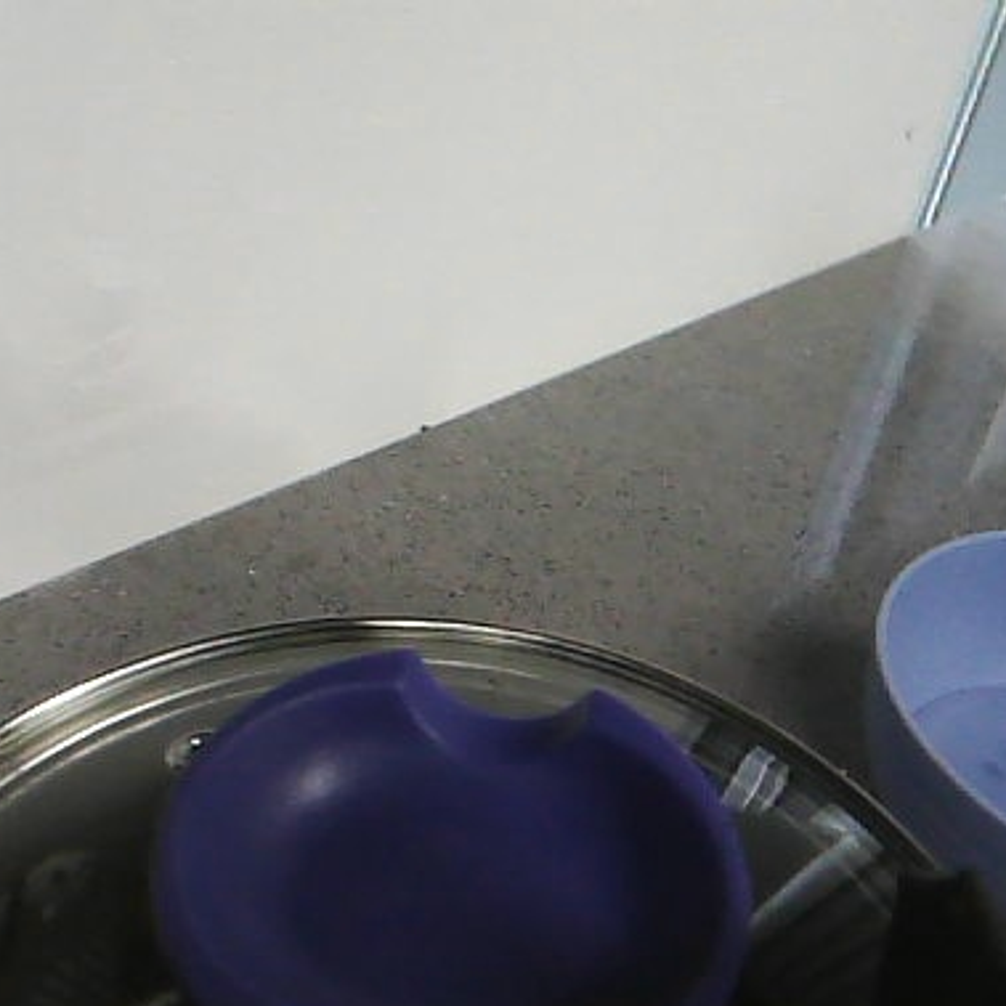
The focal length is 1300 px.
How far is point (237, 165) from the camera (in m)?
0.397
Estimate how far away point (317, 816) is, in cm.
14.4
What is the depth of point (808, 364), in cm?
60.8
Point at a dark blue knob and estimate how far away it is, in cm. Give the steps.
Location: (455, 890)
Edges: (161, 837), (742, 964)
Size in pixels = sqrt((742 - 161)^2 + (964 - 837)^2) = 595 px
True size: about 6.0 cm
Depth = focal length * true size / size in pixels = 1300 * 6.0 / 595 = 13.1 cm
